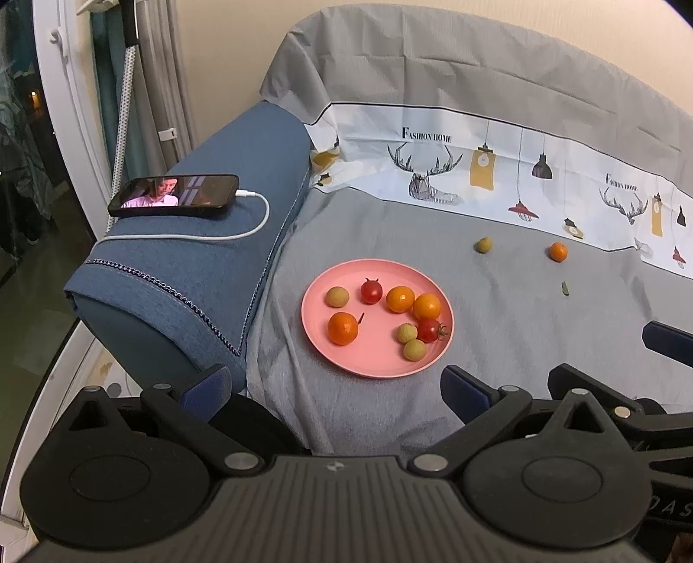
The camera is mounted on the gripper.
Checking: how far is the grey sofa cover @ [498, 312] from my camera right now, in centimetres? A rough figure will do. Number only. 44
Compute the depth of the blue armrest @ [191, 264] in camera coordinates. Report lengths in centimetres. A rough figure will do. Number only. 29
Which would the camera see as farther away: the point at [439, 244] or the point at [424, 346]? point at [439, 244]
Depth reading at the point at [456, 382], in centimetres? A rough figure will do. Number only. 12
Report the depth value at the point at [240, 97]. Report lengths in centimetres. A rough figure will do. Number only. 87
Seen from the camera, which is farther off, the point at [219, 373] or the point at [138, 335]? point at [138, 335]
